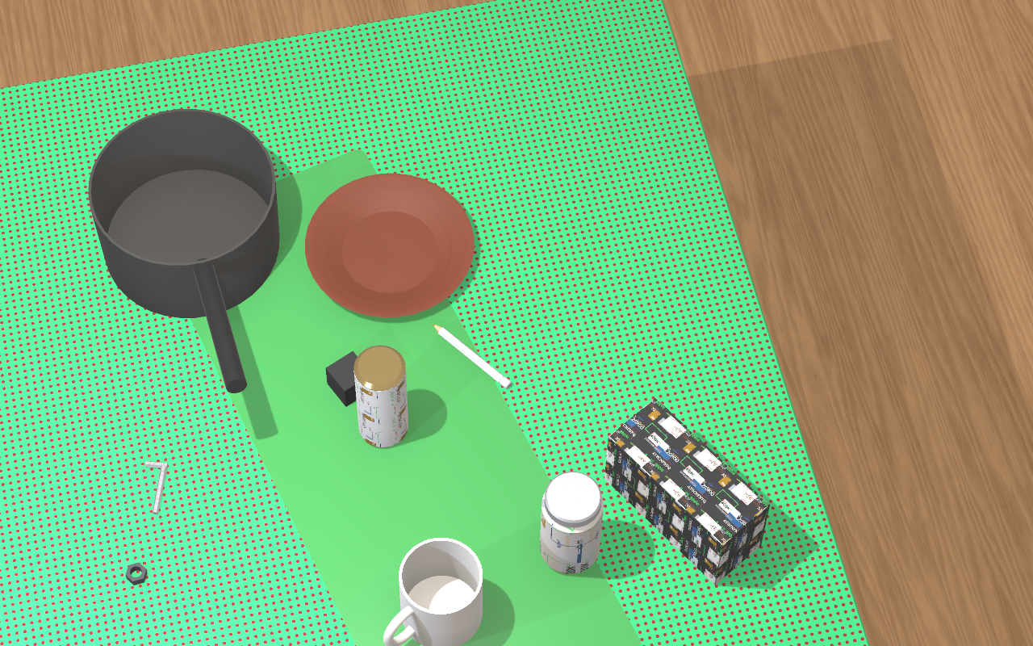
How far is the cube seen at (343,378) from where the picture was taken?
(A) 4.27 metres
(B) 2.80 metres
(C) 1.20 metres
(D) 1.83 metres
B
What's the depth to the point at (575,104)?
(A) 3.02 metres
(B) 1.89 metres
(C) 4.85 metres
A
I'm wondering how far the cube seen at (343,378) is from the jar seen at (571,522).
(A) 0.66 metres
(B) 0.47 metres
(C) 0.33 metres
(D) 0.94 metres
C
